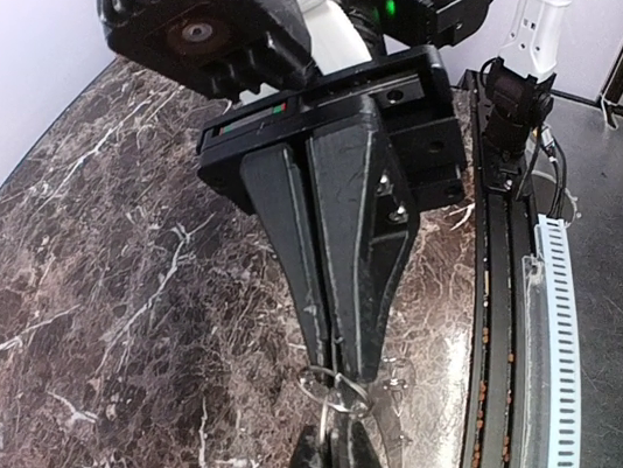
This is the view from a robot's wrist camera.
Between the spot at pixel x=140, y=326 and the spot at pixel x=170, y=153, the one that lies farther from the camera is the spot at pixel x=170, y=153.
From the lens, the spot at pixel x=118, y=109 is about 24 in away.
Between the spot at pixel x=287, y=414 and the spot at pixel x=595, y=8, the one more in the foreground is the spot at pixel x=287, y=414.
Between the spot at pixel x=127, y=381 and the spot at pixel x=259, y=250, the more distant from the lens is the spot at pixel x=259, y=250.
A string stretched from the spot at pixel x=287, y=414 to the spot at pixel x=170, y=153 would measure 15 in.
